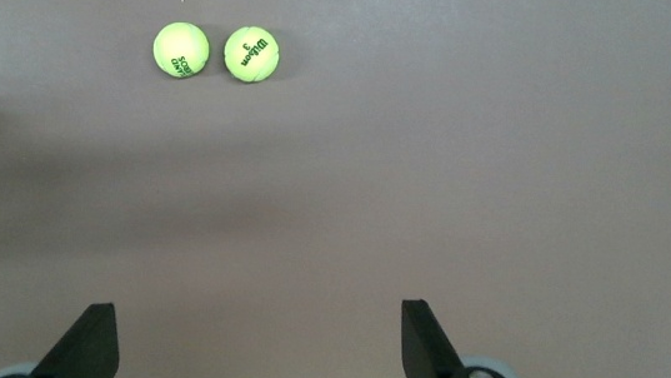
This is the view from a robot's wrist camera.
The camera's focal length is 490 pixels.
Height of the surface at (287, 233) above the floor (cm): 0
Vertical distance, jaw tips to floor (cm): 49
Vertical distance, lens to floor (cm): 65
